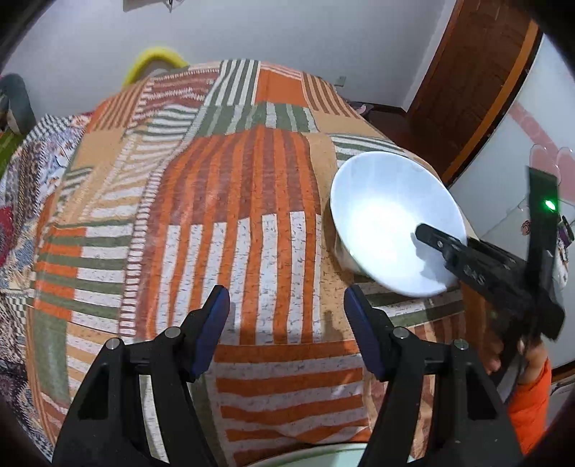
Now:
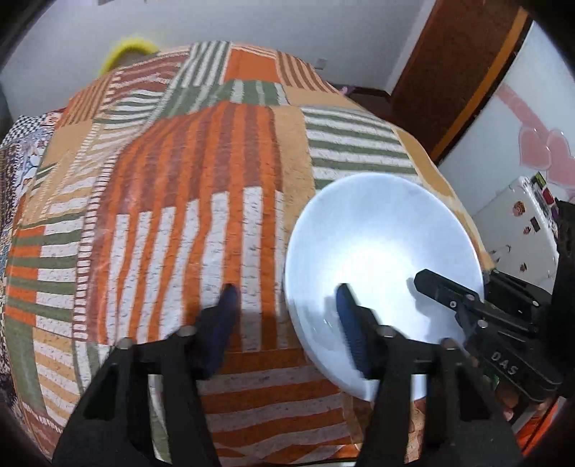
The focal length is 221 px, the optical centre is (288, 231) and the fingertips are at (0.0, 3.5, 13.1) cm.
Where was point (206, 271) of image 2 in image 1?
[263, 278]
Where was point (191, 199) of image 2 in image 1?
[242, 217]
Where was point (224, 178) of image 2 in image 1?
[271, 201]
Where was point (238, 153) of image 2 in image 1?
[281, 179]
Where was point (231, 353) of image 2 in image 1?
[278, 345]
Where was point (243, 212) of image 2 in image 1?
[290, 231]
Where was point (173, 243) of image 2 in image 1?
[227, 254]
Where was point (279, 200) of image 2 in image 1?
[318, 222]
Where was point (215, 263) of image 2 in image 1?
[270, 272]
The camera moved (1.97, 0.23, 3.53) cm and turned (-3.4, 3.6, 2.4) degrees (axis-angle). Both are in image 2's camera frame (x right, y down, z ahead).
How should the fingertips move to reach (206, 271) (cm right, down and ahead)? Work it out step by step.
In image 1: (263, 278)
Lens distortion: too large to triangulate
Depth ~ 12.1 cm
Right of the camera ~ -4.8 cm
Down from the camera ~ 2.3 cm
Offset = (right, down, depth) - fingertips = (-4.8, 2.3, 12.1) - (0.0, 3.5, 13.1) = (-4.8, -1.2, -1.0) cm
Between the fingers? maybe
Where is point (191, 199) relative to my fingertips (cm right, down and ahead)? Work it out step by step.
In image 1: (242, 217)
Lens distortion: too large to triangulate
Depth ~ 15.3 cm
Right of the camera ~ -7.3 cm
Down from the camera ~ -2.4 cm
Offset = (right, down, depth) - fingertips = (-7.3, -2.4, 15.3) - (0.0, 3.5, 13.1) = (-7.3, -5.9, 2.2) cm
Between the fingers? no
